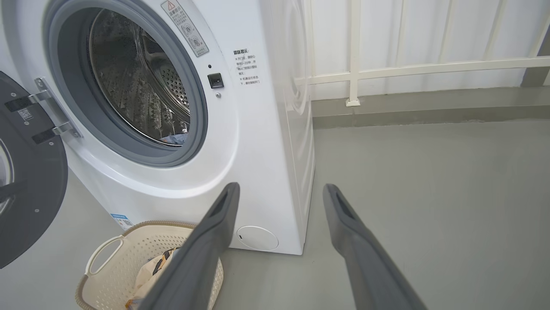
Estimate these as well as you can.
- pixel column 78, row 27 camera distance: 35.4 cm
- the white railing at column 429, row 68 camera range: 92.7 cm
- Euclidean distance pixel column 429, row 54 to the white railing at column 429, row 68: 6.3 cm
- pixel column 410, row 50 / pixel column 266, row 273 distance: 108.2 cm
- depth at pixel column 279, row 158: 36.2 cm
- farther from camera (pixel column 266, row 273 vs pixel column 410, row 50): pixel column 410, row 50
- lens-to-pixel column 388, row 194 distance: 65.6 cm
